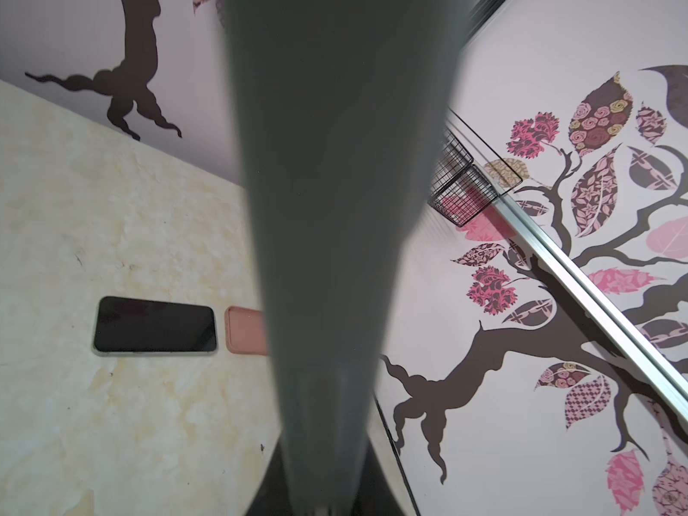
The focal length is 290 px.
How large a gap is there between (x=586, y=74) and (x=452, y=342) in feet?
1.70

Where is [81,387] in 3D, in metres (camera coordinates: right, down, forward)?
(-0.270, 0.124, 0.282)

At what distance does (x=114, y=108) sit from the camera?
538 mm

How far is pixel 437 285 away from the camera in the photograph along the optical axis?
0.65m

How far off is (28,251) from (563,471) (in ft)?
2.56

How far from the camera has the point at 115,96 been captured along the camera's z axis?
525 millimetres

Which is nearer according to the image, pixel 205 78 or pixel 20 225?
pixel 20 225

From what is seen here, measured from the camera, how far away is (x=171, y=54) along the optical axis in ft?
1.68

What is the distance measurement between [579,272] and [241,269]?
56.4 centimetres

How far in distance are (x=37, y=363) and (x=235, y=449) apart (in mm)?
231

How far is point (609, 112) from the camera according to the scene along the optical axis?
1.670 ft

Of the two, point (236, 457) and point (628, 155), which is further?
point (628, 155)

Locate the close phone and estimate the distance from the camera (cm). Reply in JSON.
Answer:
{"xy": [248, 331], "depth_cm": 47.9}

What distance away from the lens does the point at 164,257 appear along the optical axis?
0.44 metres

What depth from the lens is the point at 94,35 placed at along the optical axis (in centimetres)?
45.0

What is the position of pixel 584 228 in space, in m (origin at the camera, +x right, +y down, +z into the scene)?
(0.393, -0.048, 0.507)

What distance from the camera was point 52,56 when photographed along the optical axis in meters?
0.45
